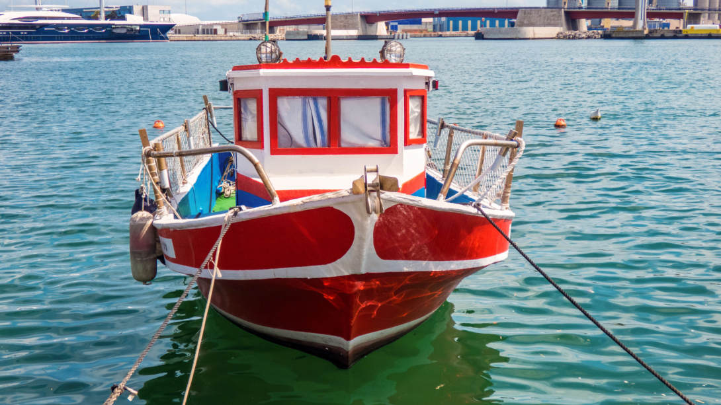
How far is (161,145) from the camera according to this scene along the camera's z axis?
6211 mm

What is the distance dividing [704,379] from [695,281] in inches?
100

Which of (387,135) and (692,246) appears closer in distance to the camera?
(387,135)

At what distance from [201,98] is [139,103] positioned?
3390mm

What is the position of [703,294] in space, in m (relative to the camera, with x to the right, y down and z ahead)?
(4.46, 1.20, 7.73)

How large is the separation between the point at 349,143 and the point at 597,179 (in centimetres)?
915

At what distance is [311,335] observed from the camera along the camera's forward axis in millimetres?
6172

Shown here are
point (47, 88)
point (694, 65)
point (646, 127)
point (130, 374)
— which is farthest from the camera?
point (694, 65)

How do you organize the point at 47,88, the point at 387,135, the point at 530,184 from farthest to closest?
1. the point at 47,88
2. the point at 530,184
3. the point at 387,135

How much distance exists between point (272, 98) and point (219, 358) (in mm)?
2959

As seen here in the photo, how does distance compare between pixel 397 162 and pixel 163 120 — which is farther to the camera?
pixel 163 120

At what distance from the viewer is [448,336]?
706 cm

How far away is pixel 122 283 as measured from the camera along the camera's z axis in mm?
8617

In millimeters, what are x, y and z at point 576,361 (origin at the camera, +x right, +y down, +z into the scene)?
(2312, 1707, 6355)

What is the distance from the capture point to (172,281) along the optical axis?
8750 millimetres

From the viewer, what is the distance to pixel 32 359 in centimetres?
648

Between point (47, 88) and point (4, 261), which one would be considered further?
point (47, 88)

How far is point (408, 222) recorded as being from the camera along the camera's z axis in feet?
17.1

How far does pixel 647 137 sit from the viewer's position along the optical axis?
755 inches

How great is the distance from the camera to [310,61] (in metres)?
6.54

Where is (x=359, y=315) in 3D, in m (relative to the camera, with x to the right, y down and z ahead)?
(-0.01, 1.12, 5.86)

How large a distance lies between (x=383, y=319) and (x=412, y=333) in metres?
1.00

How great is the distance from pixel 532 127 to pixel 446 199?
17.3 meters
